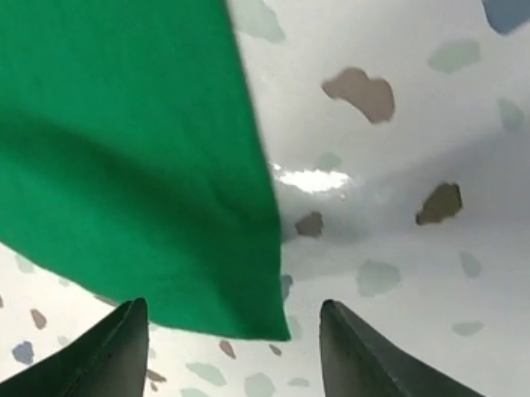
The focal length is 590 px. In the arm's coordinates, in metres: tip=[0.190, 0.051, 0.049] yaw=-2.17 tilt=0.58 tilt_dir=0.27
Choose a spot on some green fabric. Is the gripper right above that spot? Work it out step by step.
Green fabric: pixel (0, 42)
Going straight down, the gripper lands at: (293, 235)
Error right in the image ≈ -0.103 m
Error up in the image ≈ 0.050 m
Image right, in the arm's axes = (cos(yaw), sin(yaw)) = (cos(-2.17), sin(-2.17)) = (-0.564, -0.826)
Image up, in the arm's axes = (-sin(yaw), cos(yaw)) = (0.826, -0.564)
Move = error right · image right + error up · image up = -0.103 · (-0.564, -0.826) + 0.050 · (0.826, -0.564) = (0.099, 0.057) m
Target = tip + move = (0.190, 0.051) + (0.099, 0.057) = (0.289, 0.108) m
Length of the move = √(0.099² + 0.057²) = 0.114 m
Lined up (within 0.02 m)? 0.114 ≥ 0.02, so no
